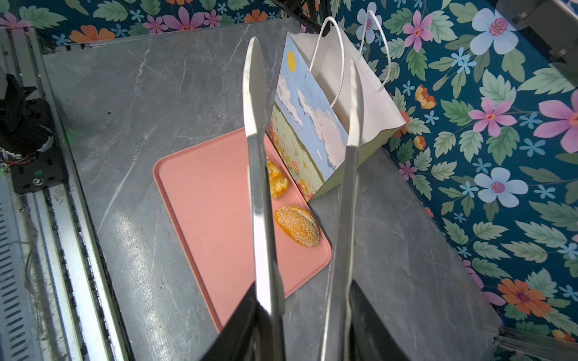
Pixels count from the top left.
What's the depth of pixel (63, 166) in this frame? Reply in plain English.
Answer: The estimated depth of pixel (63, 166) from the camera is 413 millimeters.
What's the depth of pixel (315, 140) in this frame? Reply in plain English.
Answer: The estimated depth of pixel (315, 140) from the camera is 358 millimeters.
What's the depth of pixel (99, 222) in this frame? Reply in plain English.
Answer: The estimated depth of pixel (99, 222) from the camera is 397 millimeters.
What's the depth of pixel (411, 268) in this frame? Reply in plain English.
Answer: The estimated depth of pixel (411, 268) from the camera is 522 millimeters.
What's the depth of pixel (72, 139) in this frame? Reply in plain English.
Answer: The estimated depth of pixel (72, 139) from the camera is 439 millimeters.
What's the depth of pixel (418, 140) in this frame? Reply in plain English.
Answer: The estimated depth of pixel (418, 140) from the camera is 568 millimeters.
